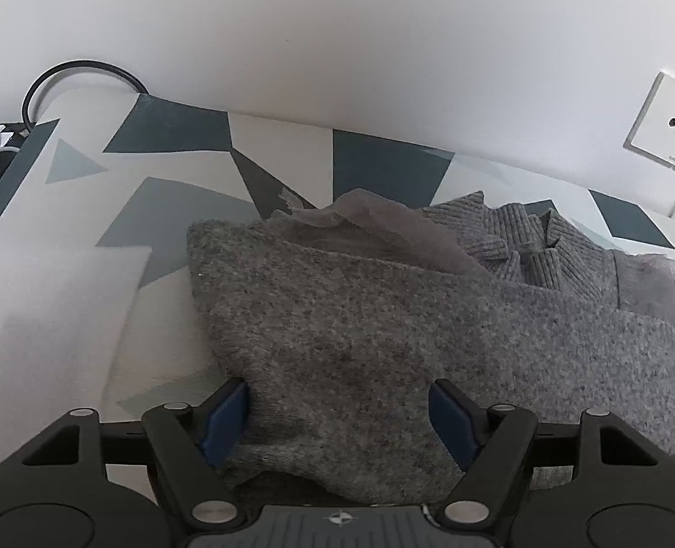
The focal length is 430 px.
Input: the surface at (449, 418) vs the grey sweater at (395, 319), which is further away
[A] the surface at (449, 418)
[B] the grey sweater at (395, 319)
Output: B
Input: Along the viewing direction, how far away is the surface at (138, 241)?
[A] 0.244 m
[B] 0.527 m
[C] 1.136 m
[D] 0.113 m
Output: A
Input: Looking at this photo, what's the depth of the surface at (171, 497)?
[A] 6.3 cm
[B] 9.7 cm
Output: A
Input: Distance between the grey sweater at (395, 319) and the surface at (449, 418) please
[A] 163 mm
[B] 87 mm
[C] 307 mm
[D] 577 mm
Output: B
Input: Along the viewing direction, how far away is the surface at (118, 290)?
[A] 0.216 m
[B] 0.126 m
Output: A
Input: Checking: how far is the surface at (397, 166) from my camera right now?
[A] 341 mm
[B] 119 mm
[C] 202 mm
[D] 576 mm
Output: A
